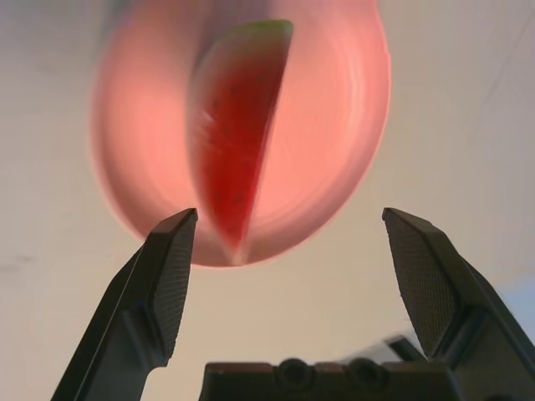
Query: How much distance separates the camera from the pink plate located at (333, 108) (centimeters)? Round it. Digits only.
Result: 24
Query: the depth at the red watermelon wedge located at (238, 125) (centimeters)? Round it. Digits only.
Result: 21
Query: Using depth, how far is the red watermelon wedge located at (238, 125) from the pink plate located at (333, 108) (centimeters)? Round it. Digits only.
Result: 7
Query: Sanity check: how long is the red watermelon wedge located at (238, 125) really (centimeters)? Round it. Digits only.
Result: 12
